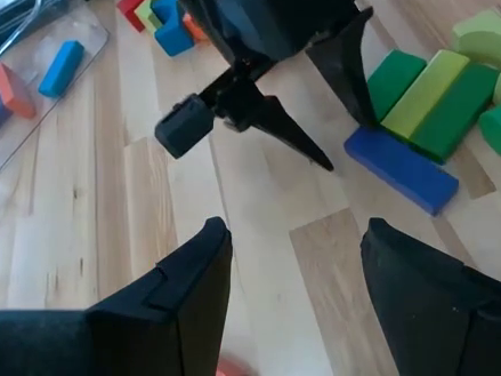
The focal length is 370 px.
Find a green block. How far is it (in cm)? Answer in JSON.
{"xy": [449, 120], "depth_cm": 24.3}
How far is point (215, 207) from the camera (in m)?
0.294
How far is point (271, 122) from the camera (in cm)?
23.1
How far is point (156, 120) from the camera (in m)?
0.363
